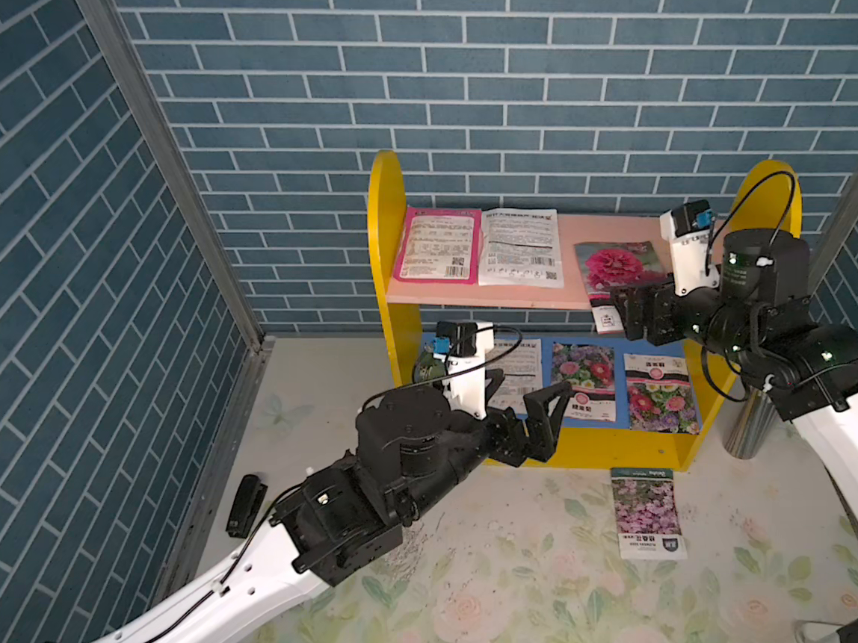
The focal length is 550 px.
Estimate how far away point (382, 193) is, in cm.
65.4
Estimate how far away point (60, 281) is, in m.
0.714
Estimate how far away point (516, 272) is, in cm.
73.4
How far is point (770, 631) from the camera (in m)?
0.866
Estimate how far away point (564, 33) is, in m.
0.801
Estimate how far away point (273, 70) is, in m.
0.845
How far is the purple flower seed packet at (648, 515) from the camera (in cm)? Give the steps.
Actual size: about 15.9 cm
Edges: (643, 470), (653, 560)
Size in pixels = sqrt((653 - 643)^2 + (560 - 470)^2) = 91 px
Depth = focal length * actual size / size in pixels = 550 * 15.9 / 91 = 96.1 cm
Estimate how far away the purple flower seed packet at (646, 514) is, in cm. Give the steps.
Actual size: about 11.0 cm
Edges: (615, 517), (678, 510)
Size in pixels = sqrt((678 - 615)^2 + (517 - 510)^2) = 63 px
Depth = focal length * actual size / size in pixels = 550 * 11.0 / 63 = 96.0 cm
